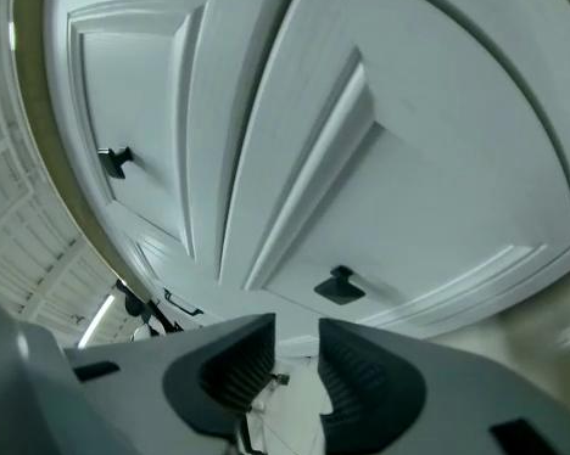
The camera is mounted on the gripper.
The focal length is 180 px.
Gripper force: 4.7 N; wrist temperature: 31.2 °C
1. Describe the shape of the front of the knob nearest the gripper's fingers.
The front of the knob is roughly square.
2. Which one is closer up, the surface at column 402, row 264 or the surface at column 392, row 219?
Between the surface at column 402, row 264 and the surface at column 392, row 219, the one more in the foreground is the surface at column 392, row 219.
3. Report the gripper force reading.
4.7 N
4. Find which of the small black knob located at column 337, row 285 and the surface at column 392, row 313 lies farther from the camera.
Measured from the camera, the farther of the small black knob located at column 337, row 285 and the surface at column 392, row 313 is the surface at column 392, row 313.
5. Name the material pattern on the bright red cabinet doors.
The cabinet doors are white, not red.
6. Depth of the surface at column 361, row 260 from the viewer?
The distance from the camera to the surface at column 361, row 260 comes out to 128 mm.
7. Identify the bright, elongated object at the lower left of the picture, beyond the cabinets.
It is a lit tube-style light.
